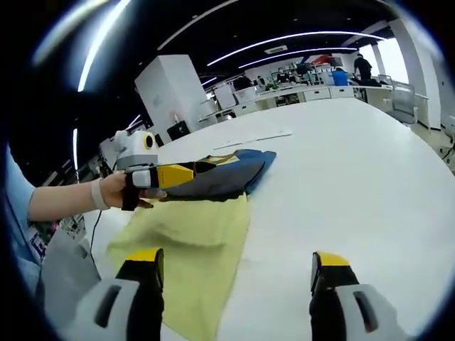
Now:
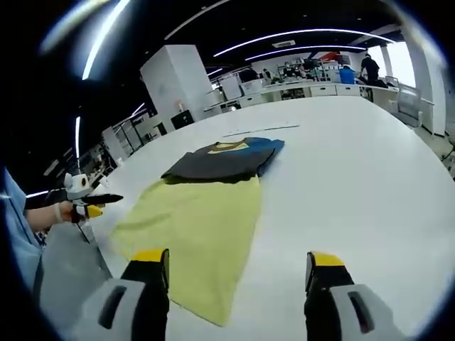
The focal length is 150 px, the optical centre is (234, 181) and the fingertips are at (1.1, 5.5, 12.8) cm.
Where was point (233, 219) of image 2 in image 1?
[219, 241]
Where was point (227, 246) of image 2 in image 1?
[213, 270]
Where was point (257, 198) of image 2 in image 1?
[245, 217]
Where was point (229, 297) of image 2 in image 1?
[215, 320]
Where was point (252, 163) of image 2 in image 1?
[241, 179]
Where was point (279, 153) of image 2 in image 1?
[270, 166]
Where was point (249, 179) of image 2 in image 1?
[237, 197]
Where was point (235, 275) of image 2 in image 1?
[221, 300]
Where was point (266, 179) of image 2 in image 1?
[255, 195]
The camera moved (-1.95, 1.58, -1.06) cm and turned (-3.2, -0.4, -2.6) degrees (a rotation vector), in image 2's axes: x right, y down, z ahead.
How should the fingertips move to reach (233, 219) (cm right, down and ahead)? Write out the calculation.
Match in image 1: (219, 241)
Lens distortion: too large to triangulate
Estimated depth ~ 20.2 cm
Right of the camera = (x - centre x) * depth / focal length = (233 - 234) * 20.2 / 150 = -0.1 cm
Down from the camera = (y - centre y) * depth / focal length = (219 - 181) * 20.2 / 150 = 5.1 cm
Offset = (right, down, depth) - fingertips = (-0.1, 5.1, 20.2) - (1.1, 5.5, 12.8) = (-1.2, -0.4, 7.4) cm
Between the fingers? no
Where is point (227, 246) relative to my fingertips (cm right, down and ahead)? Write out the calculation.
Match in image 1: (213, 270)
Lens distortion: too large to triangulate
Estimated depth ~ 16.9 cm
Right of the camera ~ -0.9 cm
Down from the camera ~ 8.0 cm
Offset = (right, down, depth) - fingertips = (-0.9, 8.0, 16.9) - (1.1, 5.5, 12.8) = (-2.0, 2.5, 4.1) cm
Between the fingers? no
